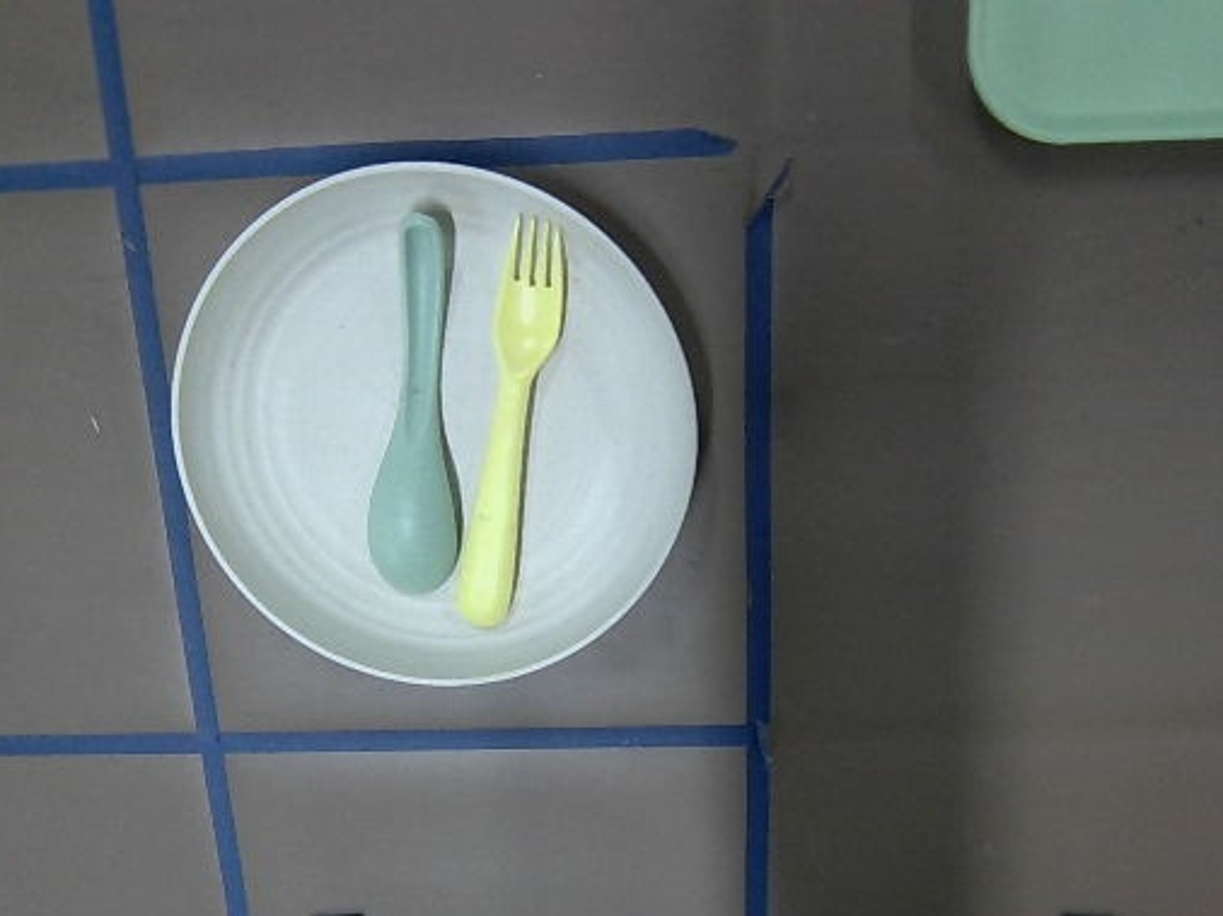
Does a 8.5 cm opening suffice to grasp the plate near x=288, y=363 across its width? No.
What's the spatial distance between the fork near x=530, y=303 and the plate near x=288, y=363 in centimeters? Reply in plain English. distance from the fork near x=530, y=303 to the plate near x=288, y=363 is roughly 10.0 cm
